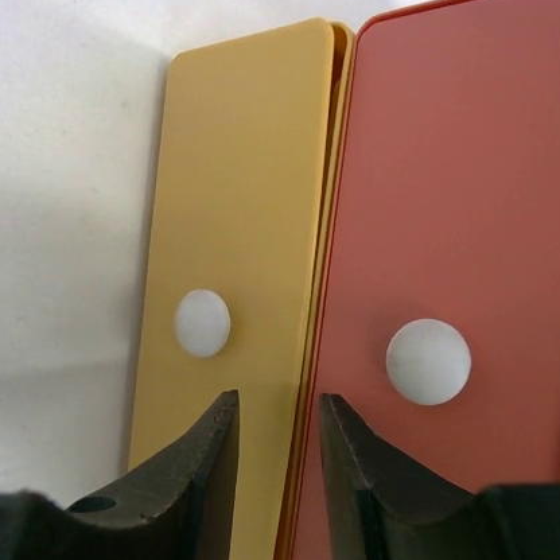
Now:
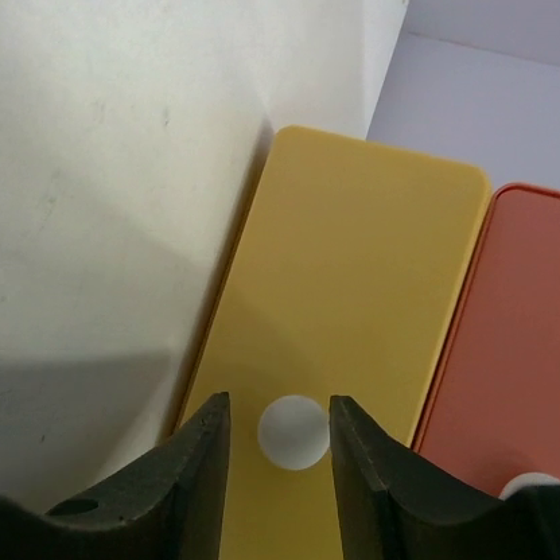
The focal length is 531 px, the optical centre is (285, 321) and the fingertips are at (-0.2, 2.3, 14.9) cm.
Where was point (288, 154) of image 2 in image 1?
[181, 79]
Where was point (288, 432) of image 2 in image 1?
[197, 324]
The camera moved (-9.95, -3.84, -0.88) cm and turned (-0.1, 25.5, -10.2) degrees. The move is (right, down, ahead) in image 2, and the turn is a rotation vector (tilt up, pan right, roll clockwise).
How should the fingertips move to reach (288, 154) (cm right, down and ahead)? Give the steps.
In image 1: (181, 79)
Lens distortion: small
Without the rotation = (181, 79) rotated by (0.1, -25.5, 10.2) degrees = (-48, -11)
Shift in x = -48 - 288 = -336 px
Pixels from centre = -48 - 285 = -333 px
Depth = (focal length * move right - pixels from centre * move ahead) / shift = (531 * (-9.95) - (-333) * (-0.88)) / (-336) = (-5283.45 - 293.04) / (-336) = -5576.49 / (-336) = 16.6 cm
Right of the camera = (x - centre x) * depth / focal length = (288 - 285) * 16.6 / 531 = 0.1 cm
Down from the camera = (y - centre y) * depth / focal length = (154 - 321) * 16.6 / 531 = -5.2 cm
From the fingertips = (right, down, depth) - fingertips = (0.1, -5.2, 16.6) - (-0.2, 2.3, 14.9) = (0.3, -7.5, 1.7) cm
Would closing now pinch that exact spot? no
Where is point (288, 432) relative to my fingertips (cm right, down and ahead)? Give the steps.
In image 1: (197, 324)
Lens distortion: small
Without the rotation = (197, 324) rotated by (0.1, -25.5, 10.2) degrees = (-83, 281)
Shift in x = -83 - 288 = -371 px
Pixels from centre = -83 - 285 = -368 px
Depth = (focal length * move right - pixels from centre * move ahead) / shift = (531 * (-9.95) - (-368) * (-0.88)) / (-371) = (-5283.45 - 323.84) / (-371) = -5607.29 / (-371) = 15.1 cm
Right of the camera = (x - centre x) * depth / focal length = (288 - 285) * 15.1 / 531 = 0.1 cm
Down from the camera = (y - centre y) * depth / focal length = (432 - 321) * 15.1 / 531 = 3.2 cm
From the fingertips = (right, down, depth) - fingertips = (0.1, 3.2, 15.1) - (-0.2, 2.3, 14.9) = (0.3, 0.9, 0.2) cm
Would closing now pinch that exact spot? yes
